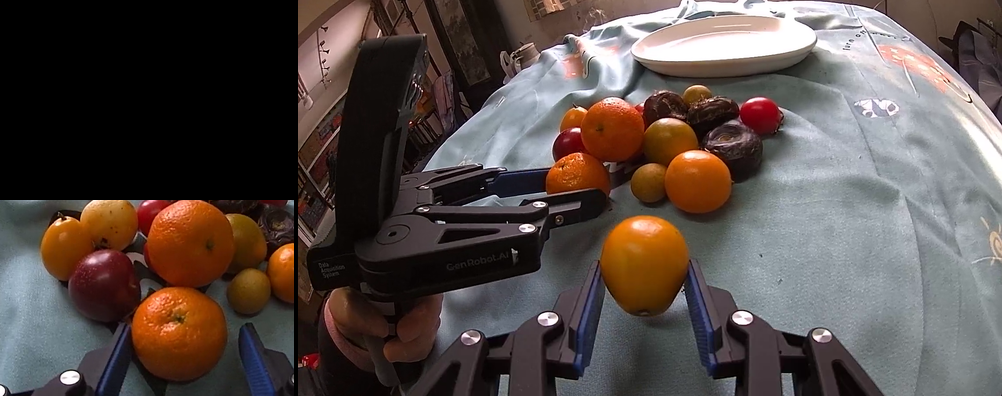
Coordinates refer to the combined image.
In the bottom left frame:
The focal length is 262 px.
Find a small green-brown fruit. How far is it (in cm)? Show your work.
Location: (247, 290)
Opposite edges: (232, 309), (266, 275)
Size in pixels = √((266 − 232)² + (309 − 275)²) = 48 px
True size ≈ 2.8 cm
Distance = focal length × true size ÷ size in pixels = 262 × 2.8 ÷ 48 = 15.3 cm
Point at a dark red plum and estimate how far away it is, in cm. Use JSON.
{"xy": [104, 284], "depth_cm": 12.3}
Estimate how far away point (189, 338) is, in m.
0.105
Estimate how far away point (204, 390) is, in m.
0.120
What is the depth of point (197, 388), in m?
0.121
